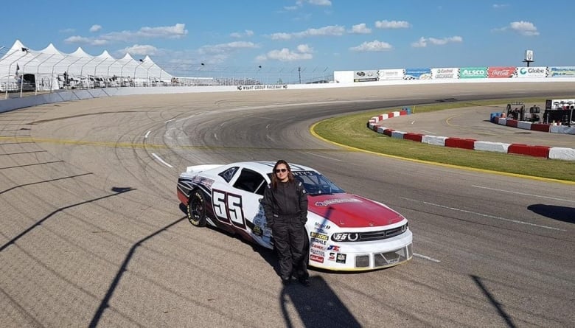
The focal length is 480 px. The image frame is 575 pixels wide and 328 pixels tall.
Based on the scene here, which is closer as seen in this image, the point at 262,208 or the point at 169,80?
the point at 262,208

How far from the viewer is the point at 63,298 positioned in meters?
5.65

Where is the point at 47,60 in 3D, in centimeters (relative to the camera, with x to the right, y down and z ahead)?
(-2825, -1224, 5672)

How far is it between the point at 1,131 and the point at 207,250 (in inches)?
827

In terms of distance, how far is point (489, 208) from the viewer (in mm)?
10109

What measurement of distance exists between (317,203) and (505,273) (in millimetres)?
2708

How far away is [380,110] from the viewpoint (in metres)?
41.5

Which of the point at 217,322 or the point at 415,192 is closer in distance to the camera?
the point at 217,322

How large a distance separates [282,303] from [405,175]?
9.35 metres

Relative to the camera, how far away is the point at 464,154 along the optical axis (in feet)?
60.0

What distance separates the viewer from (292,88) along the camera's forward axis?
76.7 metres

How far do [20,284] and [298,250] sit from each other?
11.6 ft

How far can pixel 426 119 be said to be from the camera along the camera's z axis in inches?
1374

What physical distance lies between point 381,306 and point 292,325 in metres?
1.13

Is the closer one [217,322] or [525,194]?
[217,322]

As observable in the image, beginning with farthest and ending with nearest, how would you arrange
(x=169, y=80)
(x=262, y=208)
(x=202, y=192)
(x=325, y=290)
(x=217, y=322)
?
1. (x=169, y=80)
2. (x=202, y=192)
3. (x=262, y=208)
4. (x=325, y=290)
5. (x=217, y=322)

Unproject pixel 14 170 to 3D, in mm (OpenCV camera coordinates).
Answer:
(-8176, 199, 14422)

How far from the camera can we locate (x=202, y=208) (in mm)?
8555

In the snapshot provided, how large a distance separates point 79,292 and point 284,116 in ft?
105

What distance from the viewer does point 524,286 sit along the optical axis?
6.06 metres

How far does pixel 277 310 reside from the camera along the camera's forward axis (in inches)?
212

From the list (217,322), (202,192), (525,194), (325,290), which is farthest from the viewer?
(525,194)

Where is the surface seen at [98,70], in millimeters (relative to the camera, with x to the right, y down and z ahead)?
(-26003, -12875, 66250)
